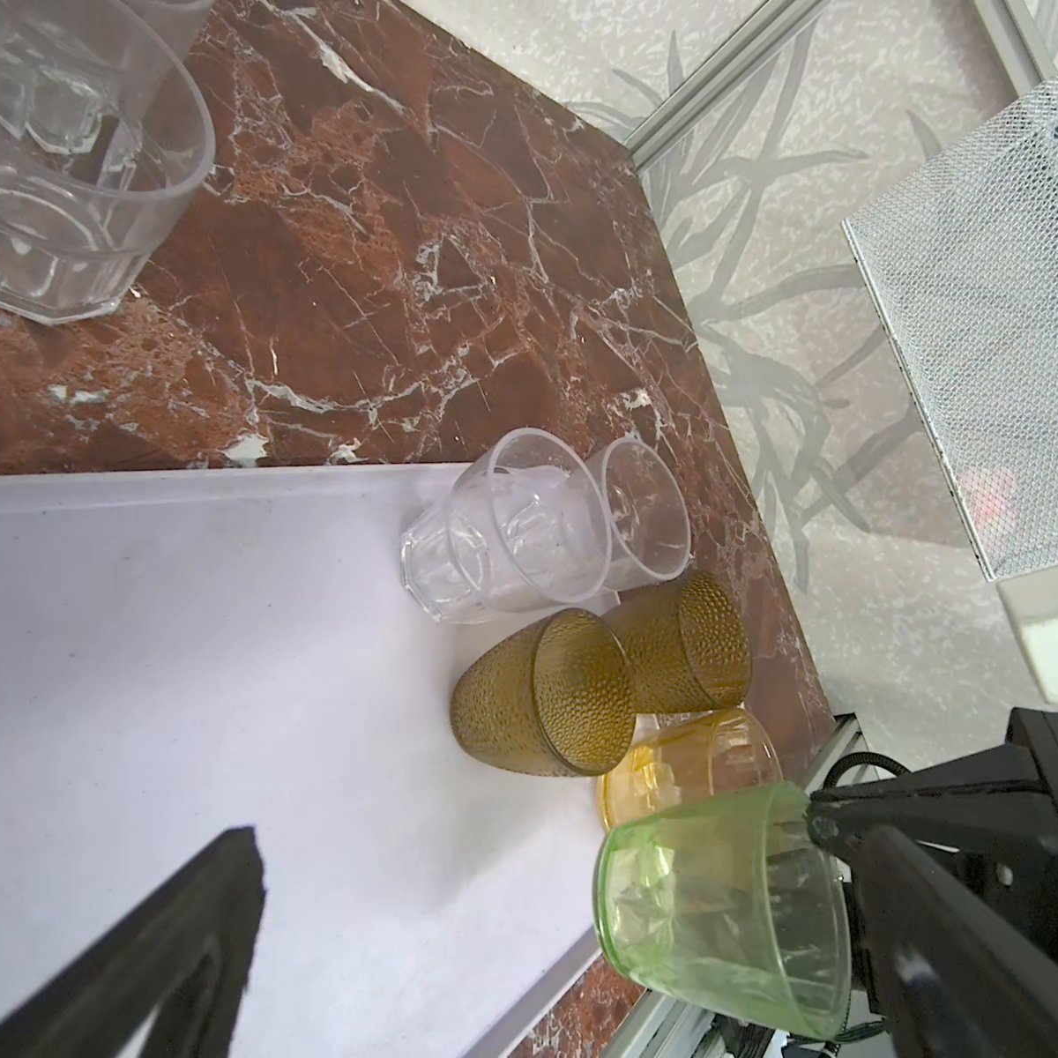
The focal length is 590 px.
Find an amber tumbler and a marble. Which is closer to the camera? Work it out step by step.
Amber tumbler: pixel (542, 703), depth ≈ 26.1 cm
Marble: pixel (406, 288), depth ≈ 39.6 cm
Compare the depths: 26.1 < 39.6
Closer to the camera: amber tumbler
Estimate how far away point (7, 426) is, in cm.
22.2
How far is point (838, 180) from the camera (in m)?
0.665
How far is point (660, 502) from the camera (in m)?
0.389
